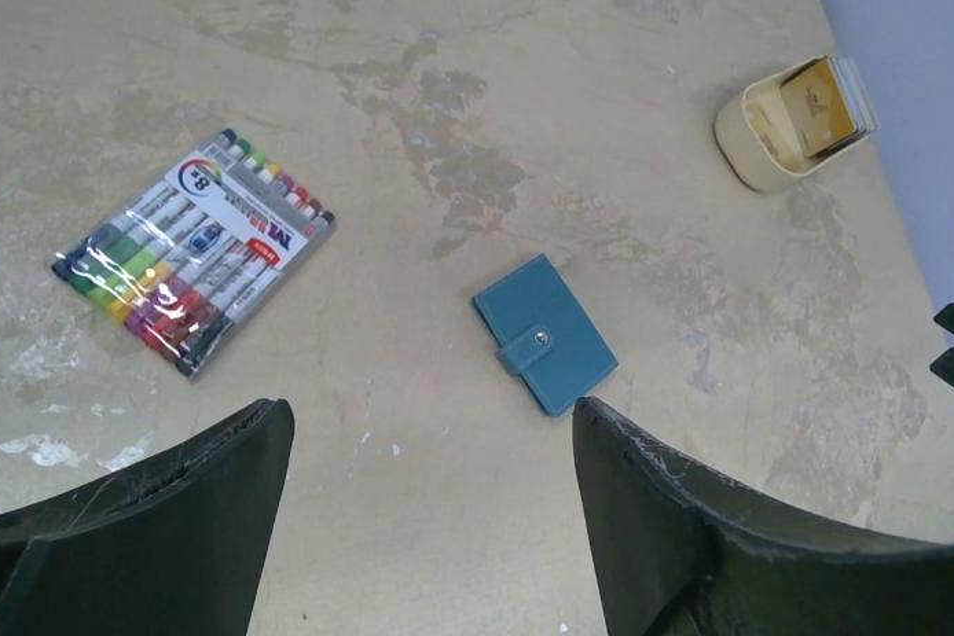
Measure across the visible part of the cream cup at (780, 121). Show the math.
Physical size: about 11.1 cm
Endpoints: (758, 81), (810, 174)
Size in pixels = sqrt((810 - 758)^2 + (174 - 81)^2) = 107 px
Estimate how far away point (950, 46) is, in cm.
63.6
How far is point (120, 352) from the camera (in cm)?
34.1
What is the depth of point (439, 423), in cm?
40.0
